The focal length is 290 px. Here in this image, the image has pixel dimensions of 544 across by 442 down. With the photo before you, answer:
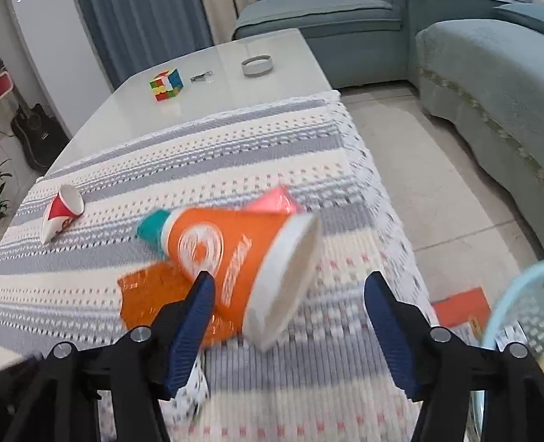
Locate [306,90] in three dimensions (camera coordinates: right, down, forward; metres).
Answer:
(0.058, -0.227, 0.463)

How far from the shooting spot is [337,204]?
0.269 m

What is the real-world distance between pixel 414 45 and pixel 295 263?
1173mm

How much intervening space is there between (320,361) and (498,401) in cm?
14.1

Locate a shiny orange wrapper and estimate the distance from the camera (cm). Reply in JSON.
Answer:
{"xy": [144, 297], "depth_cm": 22.6}

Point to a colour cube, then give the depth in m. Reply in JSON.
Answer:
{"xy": [166, 85], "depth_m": 0.593}

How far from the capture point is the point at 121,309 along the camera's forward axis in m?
0.223

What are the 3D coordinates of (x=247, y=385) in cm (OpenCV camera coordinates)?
(-1.9, 11.6, 17.8)

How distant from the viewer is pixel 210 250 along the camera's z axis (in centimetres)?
20.1

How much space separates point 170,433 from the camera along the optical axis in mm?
159

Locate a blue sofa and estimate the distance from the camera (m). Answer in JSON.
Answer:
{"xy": [526, 115], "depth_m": 0.443}

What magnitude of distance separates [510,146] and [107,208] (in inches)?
35.29

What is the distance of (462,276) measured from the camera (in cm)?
56.5

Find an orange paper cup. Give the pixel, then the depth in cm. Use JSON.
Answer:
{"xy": [228, 260], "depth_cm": 19.2}

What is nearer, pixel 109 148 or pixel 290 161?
pixel 290 161

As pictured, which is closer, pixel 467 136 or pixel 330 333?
pixel 330 333

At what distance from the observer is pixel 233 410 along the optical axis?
167 mm

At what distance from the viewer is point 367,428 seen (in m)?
0.139

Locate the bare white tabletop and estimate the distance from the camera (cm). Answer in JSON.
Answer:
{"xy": [275, 92], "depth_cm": 48.4}

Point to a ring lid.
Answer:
(257, 66)

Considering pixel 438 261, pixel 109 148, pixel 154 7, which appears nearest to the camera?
pixel 109 148

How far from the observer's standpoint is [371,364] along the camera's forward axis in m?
0.167

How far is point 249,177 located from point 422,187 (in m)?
0.652
